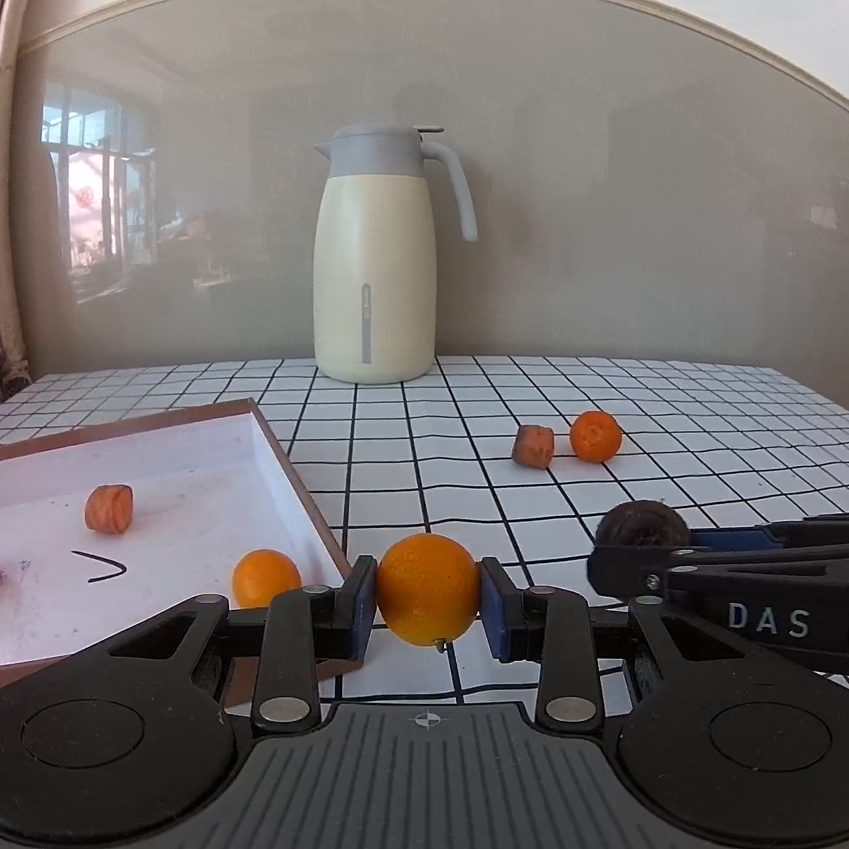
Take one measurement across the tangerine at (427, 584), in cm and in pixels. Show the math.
Real size ≈ 3.3 cm
Edge pixels: (427, 533), (427, 646)
Apparent size = 646 - 533 = 113 px
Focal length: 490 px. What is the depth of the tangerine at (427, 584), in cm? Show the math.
Distance from the camera = focal length × real size / apparent size = 490 × 3.3 / 113 = 14.3 cm
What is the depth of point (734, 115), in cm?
50.2
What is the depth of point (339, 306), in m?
0.46
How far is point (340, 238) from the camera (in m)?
0.44
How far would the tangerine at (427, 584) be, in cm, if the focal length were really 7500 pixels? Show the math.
Distance from the camera = focal length × real size / apparent size = 7500 × 3.3 / 113 = 219.0 cm
